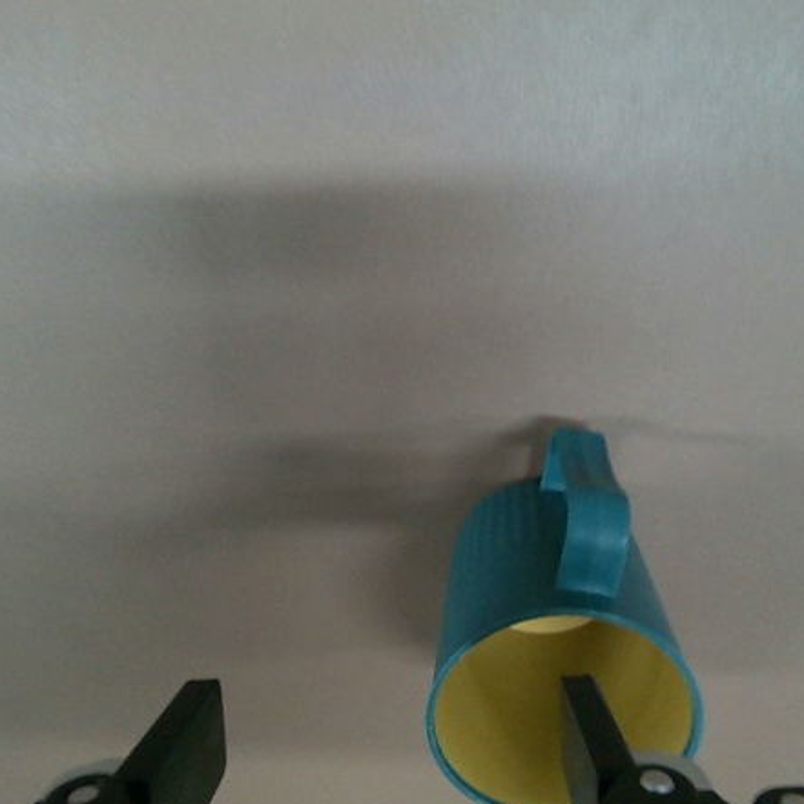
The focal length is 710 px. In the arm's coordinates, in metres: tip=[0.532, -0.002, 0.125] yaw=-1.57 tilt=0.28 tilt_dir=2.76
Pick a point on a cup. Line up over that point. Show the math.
Cup: pixel (551, 600)
Spot straight below the gripper: (442, 473)
Offset right in the image ≈ 0.039 m
Offset up in the image ≈ -0.003 m
Image right, in the arm's axes = (cos(yaw), sin(yaw)) = (cos(-1.57), sin(-1.57)) = (0.001, -1.000)
Image up, in the arm's axes = (-sin(yaw), cos(yaw)) = (1.000, 0.001)
Move = offset right × image right + offset up × image up = 0.039 × (0.001, -1.000) + (-0.003) × (1.000, 0.001) = (-0.003, -0.039) m
Target = tip + move = (0.532, -0.002) + (-0.003, -0.039) = (0.529, -0.041) m
Distance to move = √((-0.003)² + (-0.039)²) = 0.039 m
Lined up before moving (within 0.02 m)? 0.039 ≥ 0.02, so no
